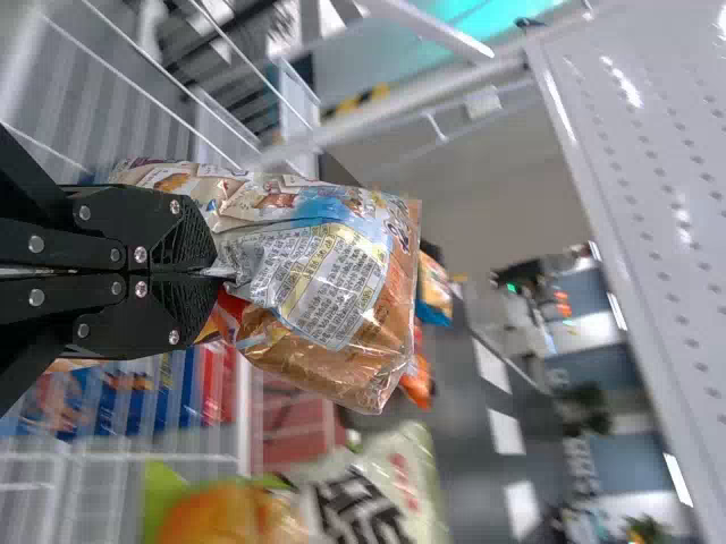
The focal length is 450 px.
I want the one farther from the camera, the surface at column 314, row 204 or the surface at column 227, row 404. the surface at column 227, row 404
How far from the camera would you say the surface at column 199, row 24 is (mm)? 2148 mm
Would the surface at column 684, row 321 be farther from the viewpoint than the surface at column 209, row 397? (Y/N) N
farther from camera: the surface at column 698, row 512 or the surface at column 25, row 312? the surface at column 698, row 512
